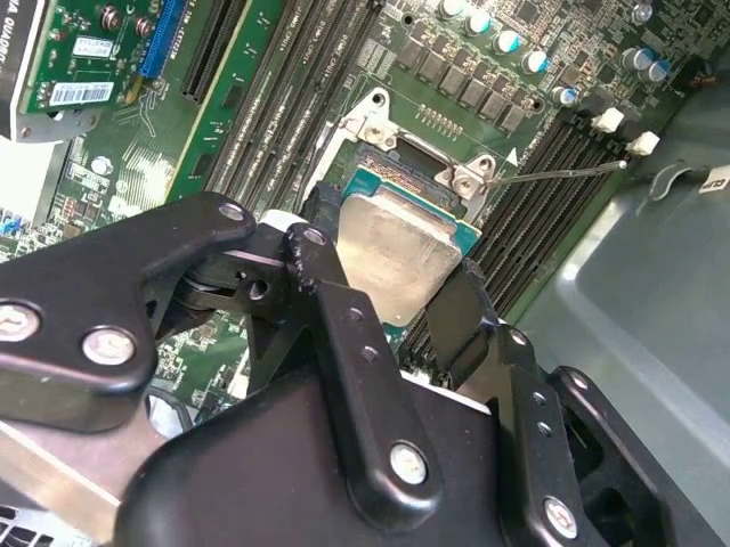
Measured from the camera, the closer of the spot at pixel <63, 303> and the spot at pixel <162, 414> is the spot at pixel <63, 303>.
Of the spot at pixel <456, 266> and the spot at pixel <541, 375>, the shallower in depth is the spot at pixel <541, 375>.
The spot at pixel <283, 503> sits 5.5 cm from the camera.
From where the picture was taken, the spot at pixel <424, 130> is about 19.7 cm away.
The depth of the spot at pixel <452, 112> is 19.5 cm.
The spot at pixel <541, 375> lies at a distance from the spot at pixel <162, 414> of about 23.1 cm.
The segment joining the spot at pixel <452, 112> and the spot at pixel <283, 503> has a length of 17.7 cm.
